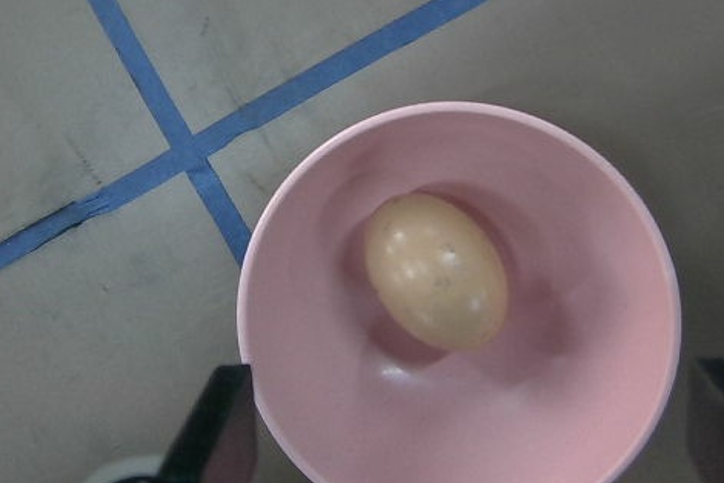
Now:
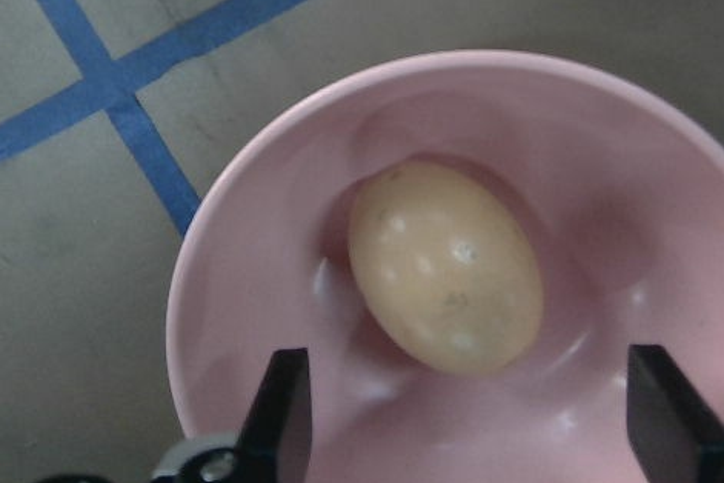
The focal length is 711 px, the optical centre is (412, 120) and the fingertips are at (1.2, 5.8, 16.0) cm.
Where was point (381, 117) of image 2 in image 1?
[383, 159]
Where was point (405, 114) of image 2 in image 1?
[399, 156]
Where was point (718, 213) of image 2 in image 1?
[616, 215]
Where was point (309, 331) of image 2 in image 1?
[339, 331]
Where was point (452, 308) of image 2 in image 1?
[441, 296]
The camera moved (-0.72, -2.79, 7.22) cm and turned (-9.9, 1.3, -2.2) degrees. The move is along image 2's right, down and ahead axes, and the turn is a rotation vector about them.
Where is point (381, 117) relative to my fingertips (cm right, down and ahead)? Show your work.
Same point in image 1: (383, 159)
Lens distortion: small
With the camera's turn undone = (383, 159) rotated by (9.9, -1.3, 2.2) degrees = (367, 34)
Shift in y = 34 - 117 = -83 px
Pixels from centre = 34 - 120 = -86 px
Depth = (focal length · move down - pixels from centre · move ahead) / shift = (711 · (-2.79) - (-86) · 7.22) / (-83) = (-1983.69 - (-620.92)) / (-83) = -1362.77 / (-83) = 16.4 cm
Right of the camera = (x - centre x) · depth / focal length = (381 - 412) · 16.4 / 711 = -0.7 cm
Down from the camera = (y - centre y) · depth / focal length = (117 - 120) · 16.4 / 711 = -0.1 cm
Offset = (right, down, depth) - fingertips = (-0.7, -0.1, 16.4) - (1.2, 5.8, 16.0) = (-1.9, -5.9, 0.4) cm
Between the fingers? no
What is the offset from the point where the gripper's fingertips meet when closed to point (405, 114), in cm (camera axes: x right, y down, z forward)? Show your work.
Same point in image 1: (399, 156)
Lens distortion: small
With the camera's turn undone = (399, 156) rotated by (9.9, -1.3, 2.2) degrees = (384, 32)
Shift in y = 32 - 114 = -82 px
Pixels from centre = 32 - 120 = -88 px
Depth = (focal length · move down - pixels from centre · move ahead) / shift = (711 · (-2.79) - (-88) · 7.22) / (-82) = (-1983.69 - (-635.36)) / (-82) = -1348.33 / (-82) = 16.4 cm
Right of the camera = (x - centre x) · depth / focal length = (405 - 412) · 16.4 / 711 = -0.2 cm
Down from the camera = (y - centre y) · depth / focal length = (114 - 120) · 16.4 / 711 = -0.1 cm
Offset = (right, down, depth) - fingertips = (-0.2, -0.1, 16.4) - (1.2, 5.8, 16.0) = (-1.4, -5.9, 0.4) cm
Between the fingers? no
